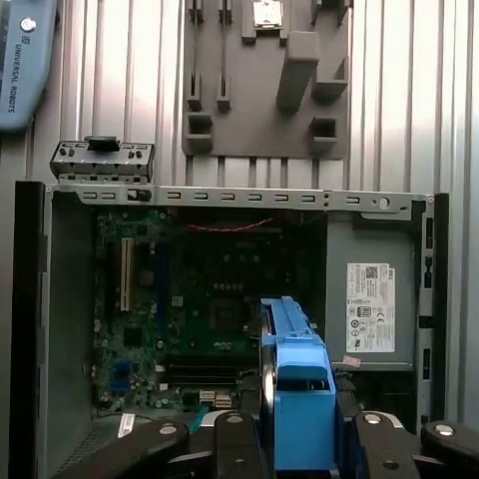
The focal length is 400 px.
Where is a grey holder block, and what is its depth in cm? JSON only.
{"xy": [301, 59], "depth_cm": 36.0}
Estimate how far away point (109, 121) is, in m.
0.495
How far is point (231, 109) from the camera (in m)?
0.494
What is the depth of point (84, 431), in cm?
44.1
